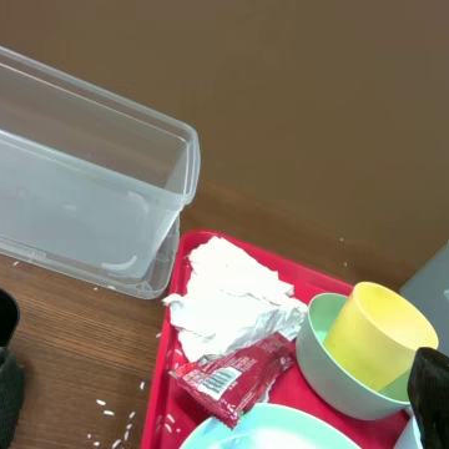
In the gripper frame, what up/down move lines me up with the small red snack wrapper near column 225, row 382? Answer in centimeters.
The up/down offset of the small red snack wrapper near column 225, row 382 from the tool axis, in the gripper's frame, is 15.0 centimeters down.

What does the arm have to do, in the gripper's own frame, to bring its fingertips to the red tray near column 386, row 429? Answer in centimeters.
In gripper coordinates, the offset from the fingertips to the red tray near column 386, row 429 is 14.6 centimeters right, 23.7 centimeters down and 16.2 centimeters forward.

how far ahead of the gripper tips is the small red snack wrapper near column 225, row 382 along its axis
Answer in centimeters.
The small red snack wrapper near column 225, row 382 is 13.4 centimeters ahead.

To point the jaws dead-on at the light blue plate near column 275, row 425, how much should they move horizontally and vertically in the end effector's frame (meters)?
To center the light blue plate near column 275, row 425 on the tool axis, the gripper moves 0.043 meters right and 0.183 meters down.

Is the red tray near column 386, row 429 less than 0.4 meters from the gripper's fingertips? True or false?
true

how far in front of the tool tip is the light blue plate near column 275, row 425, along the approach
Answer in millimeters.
Around 124 millimeters to go.

